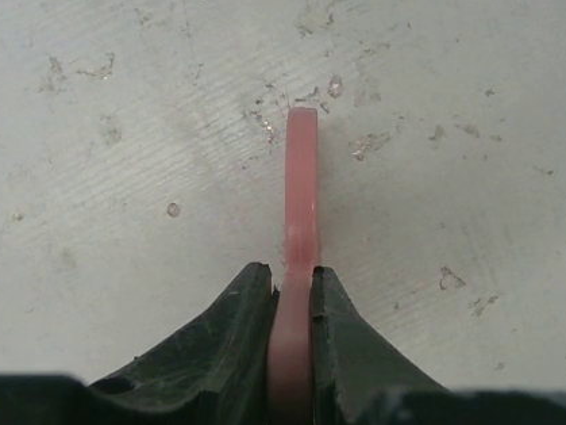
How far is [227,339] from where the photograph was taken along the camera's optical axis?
95mm

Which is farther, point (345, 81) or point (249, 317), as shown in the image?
point (345, 81)

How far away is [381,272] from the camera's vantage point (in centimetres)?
29.3

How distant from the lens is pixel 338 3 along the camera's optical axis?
0.931 feet

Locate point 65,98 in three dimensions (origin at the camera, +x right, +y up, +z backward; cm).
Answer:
(-10.6, 5.6, -29.2)

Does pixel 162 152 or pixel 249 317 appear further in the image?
pixel 162 152

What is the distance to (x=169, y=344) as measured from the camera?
0.09 m

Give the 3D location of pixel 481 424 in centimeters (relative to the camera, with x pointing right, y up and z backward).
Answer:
(1.1, -1.2, -3.3)

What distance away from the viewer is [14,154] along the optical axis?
0.29 meters

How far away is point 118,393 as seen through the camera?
2.88 inches

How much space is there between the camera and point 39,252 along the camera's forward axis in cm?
29.8

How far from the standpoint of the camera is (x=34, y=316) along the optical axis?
30.1 cm

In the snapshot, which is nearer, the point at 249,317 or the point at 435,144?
the point at 249,317

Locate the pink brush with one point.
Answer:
(301,196)

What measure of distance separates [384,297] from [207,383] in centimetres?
22.7

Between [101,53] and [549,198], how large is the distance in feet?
0.77

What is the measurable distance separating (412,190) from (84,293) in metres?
0.17
